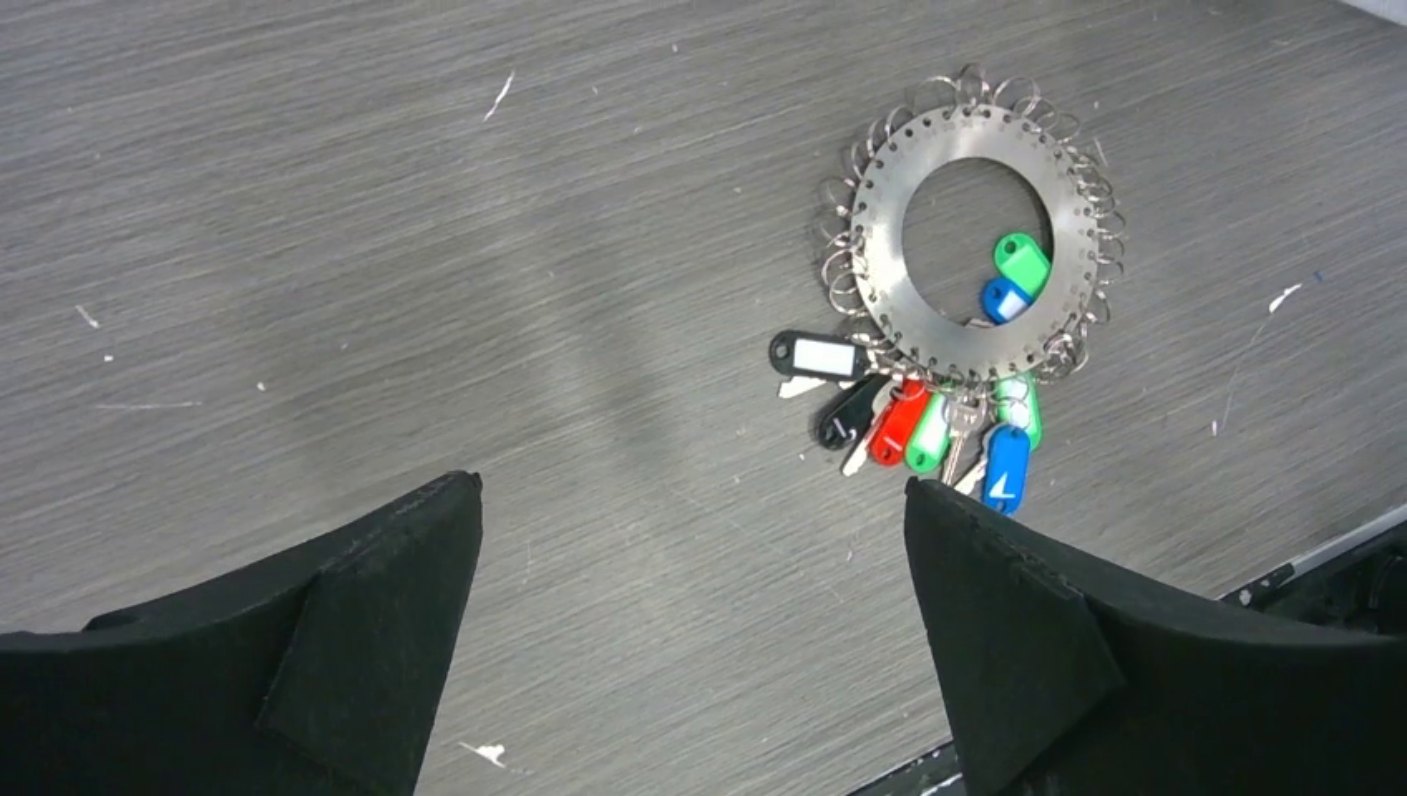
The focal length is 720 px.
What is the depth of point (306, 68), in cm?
29.3
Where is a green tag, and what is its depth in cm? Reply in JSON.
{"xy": [1017, 256], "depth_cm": 36.9}
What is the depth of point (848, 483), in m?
0.356
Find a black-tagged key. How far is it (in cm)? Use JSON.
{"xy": [828, 357], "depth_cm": 34.6}
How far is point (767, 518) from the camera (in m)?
0.346
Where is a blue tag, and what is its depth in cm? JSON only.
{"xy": [1009, 443], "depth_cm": 36.6}
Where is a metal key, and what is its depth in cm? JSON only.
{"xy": [964, 415], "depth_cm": 36.8}
